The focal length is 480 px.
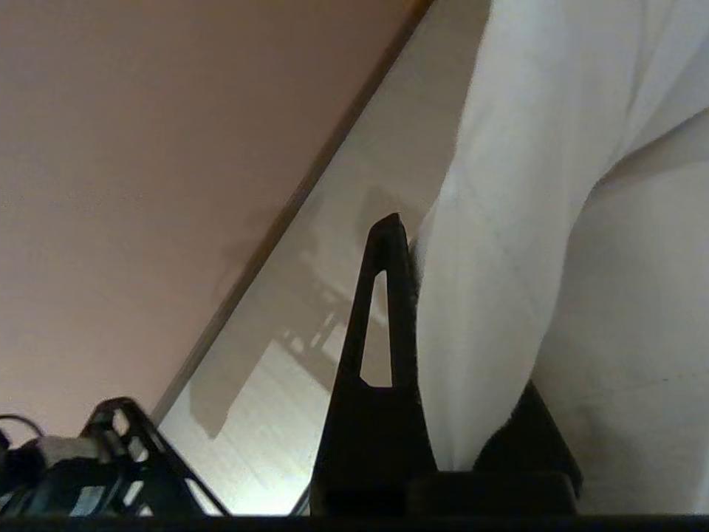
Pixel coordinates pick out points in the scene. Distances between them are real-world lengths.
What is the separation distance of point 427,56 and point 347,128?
0.271 metres

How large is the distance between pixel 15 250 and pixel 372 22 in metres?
0.811

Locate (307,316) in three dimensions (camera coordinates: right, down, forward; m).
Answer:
(-0.113, 0.125, 1.181)

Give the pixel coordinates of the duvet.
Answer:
(497, 244)

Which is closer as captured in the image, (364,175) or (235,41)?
(235,41)

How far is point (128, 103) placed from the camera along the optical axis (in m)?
0.857

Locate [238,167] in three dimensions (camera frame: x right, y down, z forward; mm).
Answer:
(-251, -215, 1059)

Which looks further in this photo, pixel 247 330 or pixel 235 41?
pixel 247 330

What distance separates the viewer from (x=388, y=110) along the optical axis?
3.941 feet

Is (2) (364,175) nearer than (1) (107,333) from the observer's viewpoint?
No

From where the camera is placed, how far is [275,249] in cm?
137.7

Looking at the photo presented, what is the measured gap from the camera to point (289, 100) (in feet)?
3.393

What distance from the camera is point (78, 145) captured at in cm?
87.3

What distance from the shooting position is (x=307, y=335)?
1122 millimetres

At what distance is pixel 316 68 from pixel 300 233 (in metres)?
0.460

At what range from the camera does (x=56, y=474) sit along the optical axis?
1.774ft

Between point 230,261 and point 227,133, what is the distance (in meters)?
0.322

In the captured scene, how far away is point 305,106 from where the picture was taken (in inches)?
41.93
